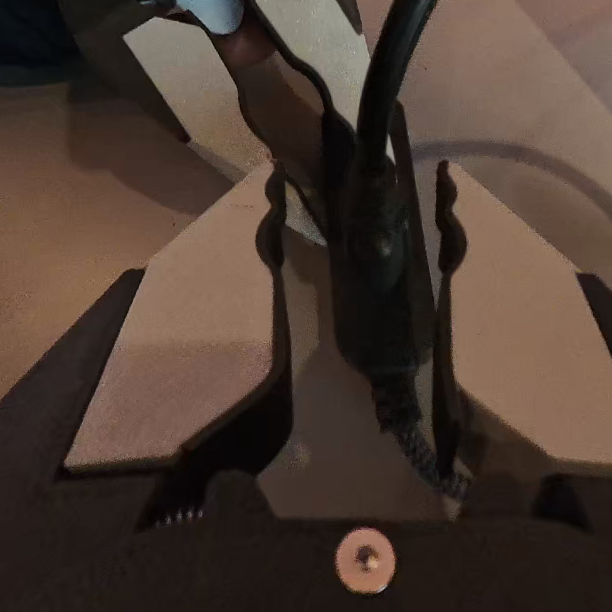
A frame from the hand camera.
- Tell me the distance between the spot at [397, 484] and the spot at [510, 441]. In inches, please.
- 5.3 in.
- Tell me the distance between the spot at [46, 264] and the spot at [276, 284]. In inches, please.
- 7.9 in.
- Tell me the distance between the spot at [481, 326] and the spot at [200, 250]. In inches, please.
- 2.1 in.
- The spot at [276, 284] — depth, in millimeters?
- 93 mm.
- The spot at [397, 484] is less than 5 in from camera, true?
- No.
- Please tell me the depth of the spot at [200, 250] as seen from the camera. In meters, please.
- 0.101 m.
